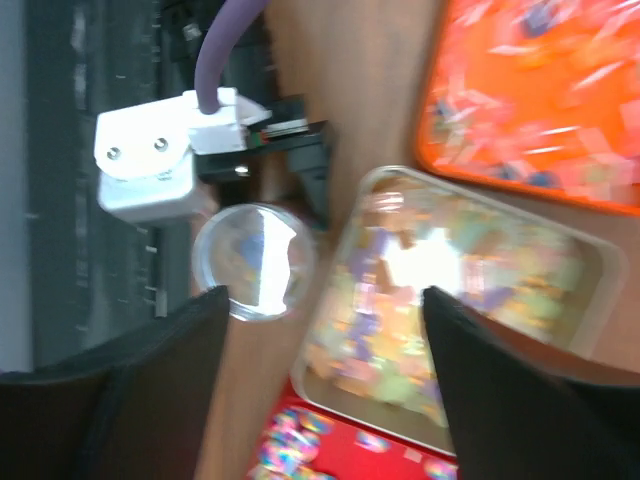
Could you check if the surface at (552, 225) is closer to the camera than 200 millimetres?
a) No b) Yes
a) No
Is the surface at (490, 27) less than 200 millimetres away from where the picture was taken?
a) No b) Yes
a) No
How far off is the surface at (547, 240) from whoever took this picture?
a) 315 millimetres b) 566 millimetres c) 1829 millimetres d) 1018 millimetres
a) 315 millimetres
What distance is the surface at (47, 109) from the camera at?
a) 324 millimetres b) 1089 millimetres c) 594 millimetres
a) 324 millimetres
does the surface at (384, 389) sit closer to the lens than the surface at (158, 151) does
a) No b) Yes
a) No
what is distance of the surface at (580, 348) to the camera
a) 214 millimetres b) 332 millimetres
b) 332 millimetres
